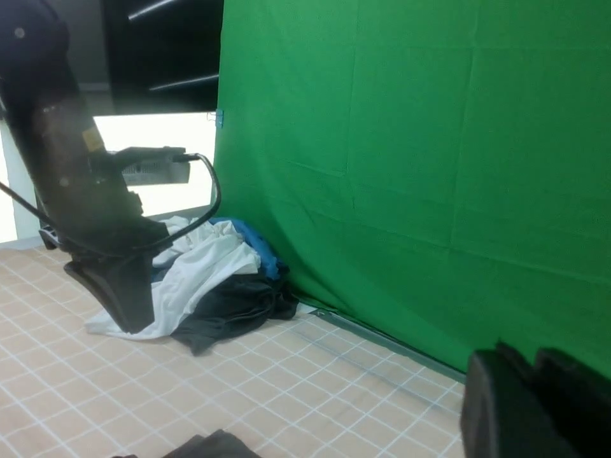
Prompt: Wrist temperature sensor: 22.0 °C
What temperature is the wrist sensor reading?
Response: The wrist sensor reads 22.0 °C.

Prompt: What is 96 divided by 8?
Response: 96 divided by 8 is 12.

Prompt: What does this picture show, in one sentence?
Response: It shows a dark robot arm over a pale tiled surface, with a crumpled pile behind it and a big green sheet to the right.

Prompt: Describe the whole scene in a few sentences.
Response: A large green sheet hangs along the right side of a space with a pale tiled floor. On the left, a dark robot arm with a cable reaches down, and behind it lies a heap of white, black and blue material. Dark, blurry parts show at the bottom right, and a bright area is visible in the background.

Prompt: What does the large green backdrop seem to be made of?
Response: It seems to be made of fabric.

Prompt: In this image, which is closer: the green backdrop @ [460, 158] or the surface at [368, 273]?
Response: The green backdrop @ [460, 158].

